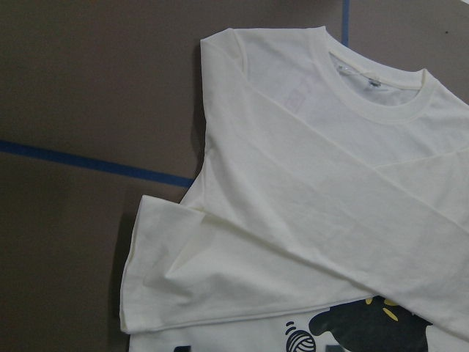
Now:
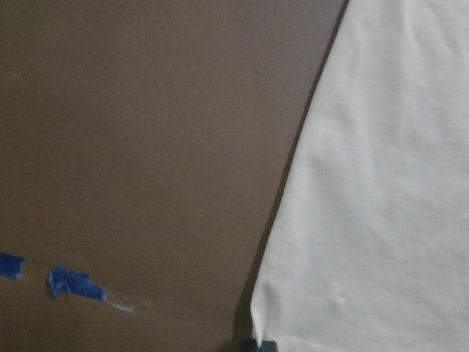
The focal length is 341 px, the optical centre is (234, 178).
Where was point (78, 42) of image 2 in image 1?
out of view
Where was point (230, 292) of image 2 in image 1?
out of view
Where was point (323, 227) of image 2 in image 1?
out of view
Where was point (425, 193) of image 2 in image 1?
out of view
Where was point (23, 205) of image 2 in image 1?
out of view
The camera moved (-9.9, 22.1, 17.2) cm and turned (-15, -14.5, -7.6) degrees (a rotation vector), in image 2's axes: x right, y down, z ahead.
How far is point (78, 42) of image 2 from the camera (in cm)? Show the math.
Match in image 1: out of view, so can't triangulate
Depth by eye ~ 14.3 cm
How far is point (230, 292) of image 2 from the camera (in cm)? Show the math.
Match in image 1: out of view, so can't triangulate
Depth by eye ~ 15.5 cm
